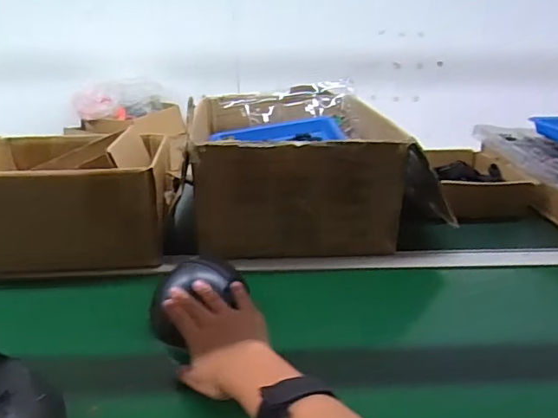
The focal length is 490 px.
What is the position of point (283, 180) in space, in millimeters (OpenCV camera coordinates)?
(7, -39, 677)

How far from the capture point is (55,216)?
660mm

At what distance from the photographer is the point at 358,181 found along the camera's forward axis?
689 millimetres

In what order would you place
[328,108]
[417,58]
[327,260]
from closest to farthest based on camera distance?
[327,260]
[328,108]
[417,58]

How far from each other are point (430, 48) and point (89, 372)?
189.8cm

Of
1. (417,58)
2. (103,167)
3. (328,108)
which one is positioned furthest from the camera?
(417,58)

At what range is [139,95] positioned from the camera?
6.223ft

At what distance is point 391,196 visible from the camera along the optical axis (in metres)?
0.712

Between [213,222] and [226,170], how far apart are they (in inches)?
3.10

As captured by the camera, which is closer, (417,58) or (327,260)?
(327,260)

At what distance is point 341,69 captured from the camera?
2.397 m

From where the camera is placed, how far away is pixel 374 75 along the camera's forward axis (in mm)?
2243

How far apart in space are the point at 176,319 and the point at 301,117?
0.640 meters

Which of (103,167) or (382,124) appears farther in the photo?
(382,124)

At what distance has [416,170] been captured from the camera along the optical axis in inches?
34.11

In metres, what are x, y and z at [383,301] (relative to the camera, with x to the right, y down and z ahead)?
(0.166, 0.148, 0.783)

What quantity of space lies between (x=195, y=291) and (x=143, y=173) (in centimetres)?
19.7

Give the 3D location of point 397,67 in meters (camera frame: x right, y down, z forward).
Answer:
(0.514, -0.613, 2.162)

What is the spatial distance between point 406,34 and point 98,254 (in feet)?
5.900

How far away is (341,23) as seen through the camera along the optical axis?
231.2 cm

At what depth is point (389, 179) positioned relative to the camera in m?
0.698

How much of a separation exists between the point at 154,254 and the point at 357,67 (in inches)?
73.35
